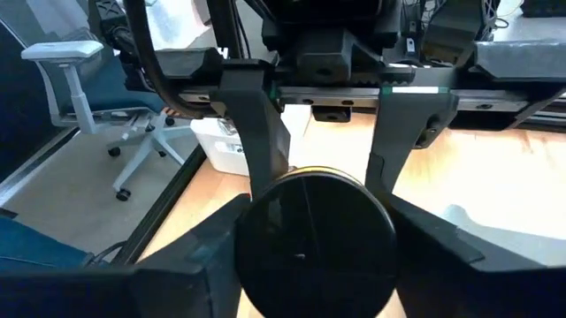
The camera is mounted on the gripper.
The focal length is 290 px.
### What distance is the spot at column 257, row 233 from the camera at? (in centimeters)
7.9 cm

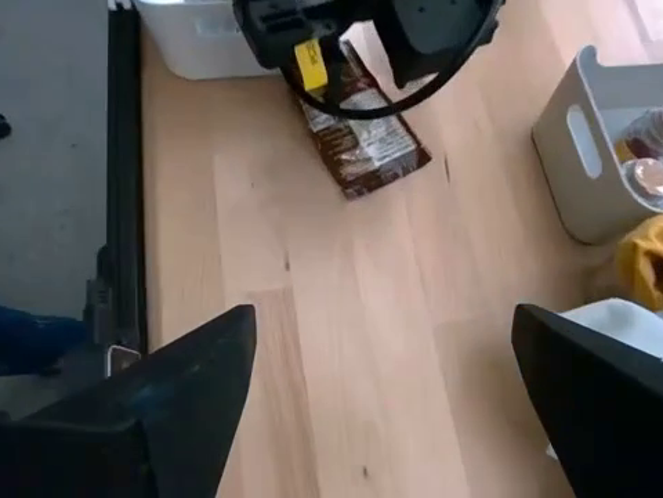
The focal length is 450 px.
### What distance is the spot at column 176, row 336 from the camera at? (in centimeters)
30.6 cm

